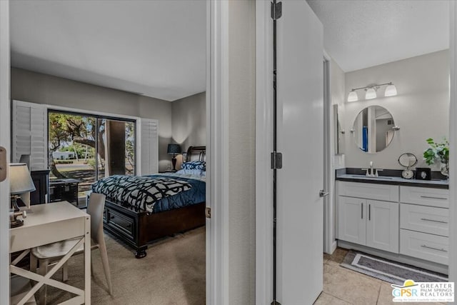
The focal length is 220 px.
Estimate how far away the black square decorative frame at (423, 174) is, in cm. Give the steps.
Endpoints: (415, 173), (431, 173)
True size ≈ 17.8 cm
Size in the image = 431 - 415 = 16 px
Depth = focal length * true size / size in the image = 220 * 17.8 / 16 = 244.8 cm
